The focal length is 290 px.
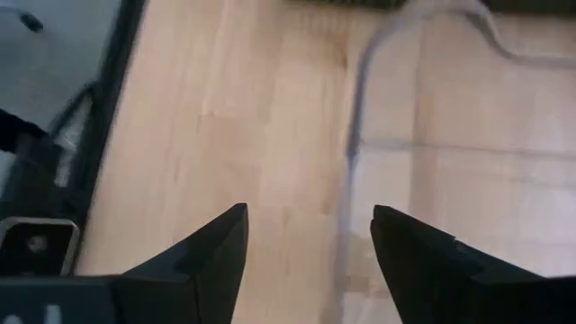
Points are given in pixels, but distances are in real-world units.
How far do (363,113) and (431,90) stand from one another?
1.93 inches

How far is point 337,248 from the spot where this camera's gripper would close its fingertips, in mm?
71

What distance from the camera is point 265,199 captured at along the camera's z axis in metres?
0.18

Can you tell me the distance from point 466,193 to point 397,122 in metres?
0.06

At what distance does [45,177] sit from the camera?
15.9 centimetres

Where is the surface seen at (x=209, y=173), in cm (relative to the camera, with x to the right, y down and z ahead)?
(-4.8, 0.6, 18.1)

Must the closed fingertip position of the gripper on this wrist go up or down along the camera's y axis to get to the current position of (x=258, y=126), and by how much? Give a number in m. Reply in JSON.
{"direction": "up", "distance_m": 0.042}

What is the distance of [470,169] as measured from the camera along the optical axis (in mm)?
179

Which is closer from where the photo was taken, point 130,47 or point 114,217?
point 114,217

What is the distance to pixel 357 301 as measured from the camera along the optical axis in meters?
0.16

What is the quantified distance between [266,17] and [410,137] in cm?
12.9

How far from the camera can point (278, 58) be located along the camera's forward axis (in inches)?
7.76

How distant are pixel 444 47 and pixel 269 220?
16.5cm

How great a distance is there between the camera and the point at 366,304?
0.16 metres

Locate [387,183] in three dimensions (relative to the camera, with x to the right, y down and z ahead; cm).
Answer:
(6.2, 1.2, 17.8)

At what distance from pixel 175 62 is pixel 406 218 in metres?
0.18

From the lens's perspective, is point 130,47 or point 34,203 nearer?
point 34,203

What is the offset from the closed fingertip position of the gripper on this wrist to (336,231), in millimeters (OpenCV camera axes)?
(19, 22, 63)

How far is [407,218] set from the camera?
0.296ft

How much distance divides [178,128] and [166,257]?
0.14 meters

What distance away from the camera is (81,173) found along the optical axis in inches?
7.11

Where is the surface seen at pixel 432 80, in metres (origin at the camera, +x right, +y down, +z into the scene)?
(0.097, -0.055, 0.192)

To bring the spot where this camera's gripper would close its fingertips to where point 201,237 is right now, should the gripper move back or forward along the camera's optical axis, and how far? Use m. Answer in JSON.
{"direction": "back", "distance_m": 0.034}

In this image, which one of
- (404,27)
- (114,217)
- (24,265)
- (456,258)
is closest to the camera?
(456,258)

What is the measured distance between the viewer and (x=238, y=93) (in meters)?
0.19

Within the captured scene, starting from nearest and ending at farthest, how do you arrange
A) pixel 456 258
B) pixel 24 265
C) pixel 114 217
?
pixel 456 258
pixel 24 265
pixel 114 217
